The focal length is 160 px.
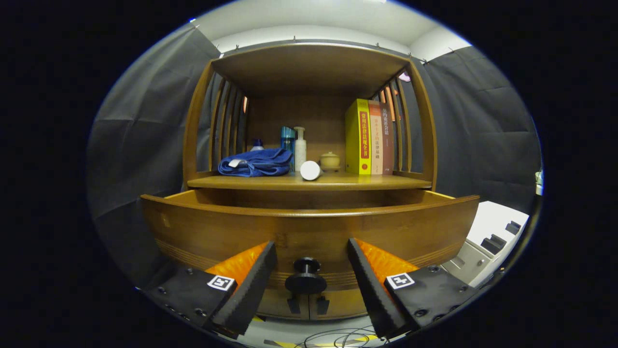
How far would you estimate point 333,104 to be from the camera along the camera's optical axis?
0.605 metres

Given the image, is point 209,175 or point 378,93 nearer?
point 209,175

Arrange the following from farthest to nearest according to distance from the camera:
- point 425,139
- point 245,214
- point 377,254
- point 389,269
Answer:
point 425,139, point 245,214, point 377,254, point 389,269

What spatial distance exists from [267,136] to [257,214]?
0.561 metres

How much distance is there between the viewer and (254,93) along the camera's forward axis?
54.2 cm

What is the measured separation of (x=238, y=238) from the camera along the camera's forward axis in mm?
143

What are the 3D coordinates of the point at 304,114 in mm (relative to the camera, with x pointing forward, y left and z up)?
(612, 37, 318)

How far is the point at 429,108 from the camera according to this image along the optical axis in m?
0.245

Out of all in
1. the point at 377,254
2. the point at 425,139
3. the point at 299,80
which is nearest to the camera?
the point at 377,254

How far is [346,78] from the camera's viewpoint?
17.26 inches

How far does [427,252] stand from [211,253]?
281 mm

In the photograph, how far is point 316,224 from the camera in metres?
0.143

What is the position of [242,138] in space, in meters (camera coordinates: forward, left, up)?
(0.584, 0.289, 0.197)

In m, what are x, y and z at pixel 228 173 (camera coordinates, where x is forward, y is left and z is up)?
(0.395, 0.234, 0.021)

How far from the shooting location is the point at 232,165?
1.194ft

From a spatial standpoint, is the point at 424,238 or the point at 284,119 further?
the point at 284,119

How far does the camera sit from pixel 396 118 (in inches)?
16.35

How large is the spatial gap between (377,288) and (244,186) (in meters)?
0.275

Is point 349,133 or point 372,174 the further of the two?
point 349,133

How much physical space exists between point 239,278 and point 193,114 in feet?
1.277

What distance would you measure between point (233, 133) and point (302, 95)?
1.138 ft

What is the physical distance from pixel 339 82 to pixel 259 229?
604mm

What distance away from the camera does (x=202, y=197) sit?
298mm
